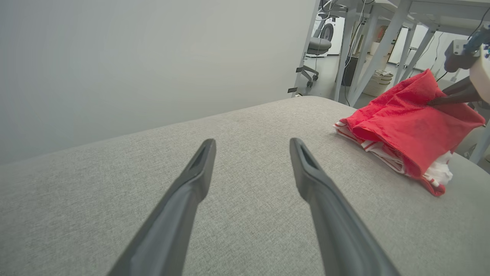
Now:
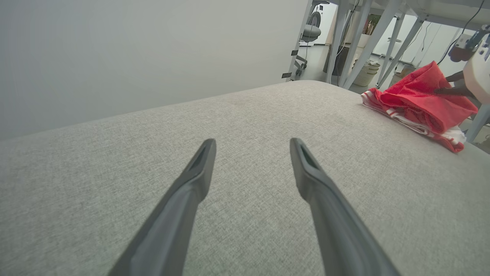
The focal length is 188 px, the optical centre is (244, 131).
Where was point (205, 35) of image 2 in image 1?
[216, 59]
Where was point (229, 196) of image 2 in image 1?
[222, 191]
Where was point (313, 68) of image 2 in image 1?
[326, 78]
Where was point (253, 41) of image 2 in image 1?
[259, 62]
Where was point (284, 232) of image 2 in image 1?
[257, 215]
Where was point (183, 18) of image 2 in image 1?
[198, 47]
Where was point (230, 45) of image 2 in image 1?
[238, 66]
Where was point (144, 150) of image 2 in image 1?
[165, 157]
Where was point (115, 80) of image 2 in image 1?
[141, 99]
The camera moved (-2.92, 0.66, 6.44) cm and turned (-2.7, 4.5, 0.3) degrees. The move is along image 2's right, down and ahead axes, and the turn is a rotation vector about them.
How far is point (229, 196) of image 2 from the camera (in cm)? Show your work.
Match in image 1: (222, 191)
Lens distortion: small
With the camera's turn undone = (222, 191) rotated by (2.7, -4.5, -0.3) degrees = (208, 182)
Disparity in x = 208 - 229 = -21 px
Pixels from centre = 208 - 244 = -36 px
Depth = (focal length * move right - pixels from centre * move ahead) / disparity = (188 * (-2.92) - (-36) * 6.44) / (-21) = (-548.96 - (-231.84)) / (-21) = -317.12 / (-21) = 15.1 cm
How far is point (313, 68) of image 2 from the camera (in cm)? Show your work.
Match in image 1: (326, 78)
Lens distortion: small
With the camera's turn undone = (326, 78) rotated by (2.7, -4.5, -0.3) degrees = (310, 70)
Disparity in x = 310 - 313 = -3 px, too small to triangulate
Depth by eye: about 222.1 cm
